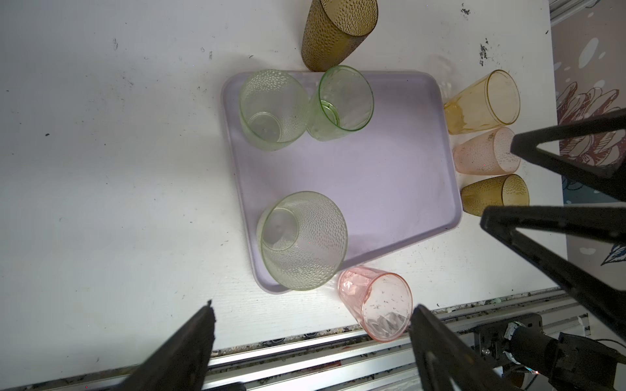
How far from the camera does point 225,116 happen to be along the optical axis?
275 mm

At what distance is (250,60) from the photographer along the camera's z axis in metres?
0.300

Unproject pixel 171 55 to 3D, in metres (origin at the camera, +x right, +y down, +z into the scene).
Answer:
(-0.170, -0.152, 0.267)

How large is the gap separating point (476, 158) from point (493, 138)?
0.037m

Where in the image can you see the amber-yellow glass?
[484, 101]

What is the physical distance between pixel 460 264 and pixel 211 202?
0.442m

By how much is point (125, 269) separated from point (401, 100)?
0.449 meters

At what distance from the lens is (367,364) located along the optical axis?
0.331 m

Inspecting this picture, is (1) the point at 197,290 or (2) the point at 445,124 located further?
(2) the point at 445,124

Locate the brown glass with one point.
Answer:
[491,195]

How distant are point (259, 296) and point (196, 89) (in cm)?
25.6

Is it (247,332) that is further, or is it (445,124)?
(445,124)

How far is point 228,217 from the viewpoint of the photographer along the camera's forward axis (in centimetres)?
27.6

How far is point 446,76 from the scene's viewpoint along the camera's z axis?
0.434 metres

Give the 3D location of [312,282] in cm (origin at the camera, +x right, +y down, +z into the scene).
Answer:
(0.1, 7.5, 19.3)

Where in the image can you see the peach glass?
(484, 152)

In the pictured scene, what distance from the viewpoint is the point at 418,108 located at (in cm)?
39.9

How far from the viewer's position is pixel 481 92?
0.337 metres

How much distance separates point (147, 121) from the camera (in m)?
0.254
